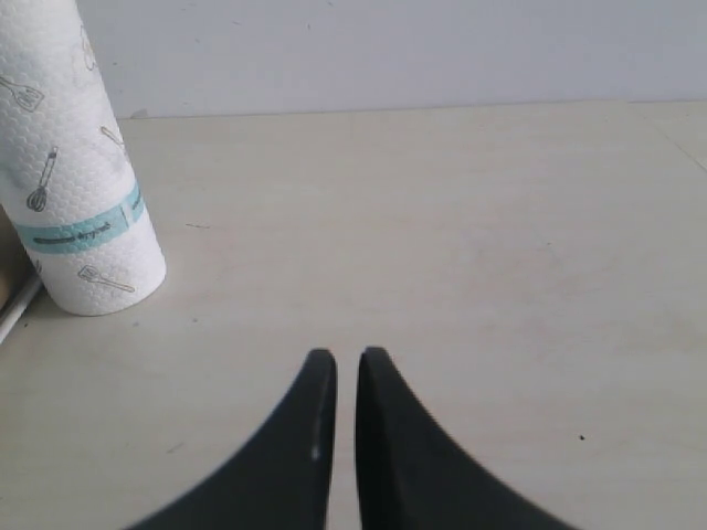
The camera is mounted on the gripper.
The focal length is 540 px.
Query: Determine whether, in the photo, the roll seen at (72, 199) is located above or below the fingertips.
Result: above
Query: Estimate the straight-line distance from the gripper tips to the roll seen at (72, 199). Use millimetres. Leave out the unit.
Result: 276
